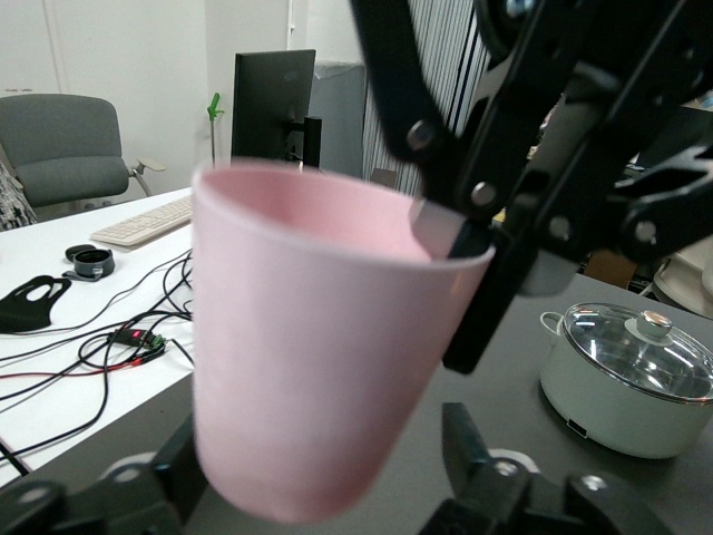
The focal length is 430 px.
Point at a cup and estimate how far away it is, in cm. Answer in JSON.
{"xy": [324, 336], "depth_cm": 8.3}
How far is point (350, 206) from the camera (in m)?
0.137
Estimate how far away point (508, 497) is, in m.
0.097
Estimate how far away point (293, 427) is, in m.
0.095
